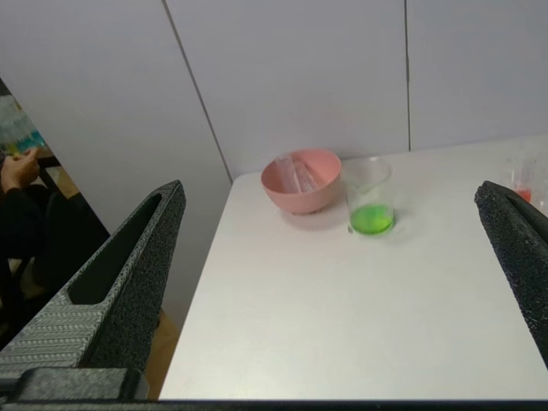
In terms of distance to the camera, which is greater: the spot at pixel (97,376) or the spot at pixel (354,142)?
The spot at pixel (354,142)
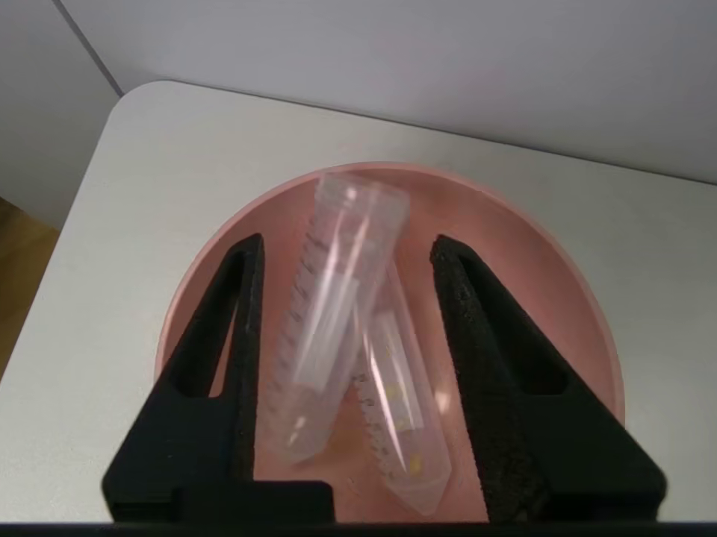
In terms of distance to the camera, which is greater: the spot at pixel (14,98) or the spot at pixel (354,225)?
The spot at pixel (14,98)
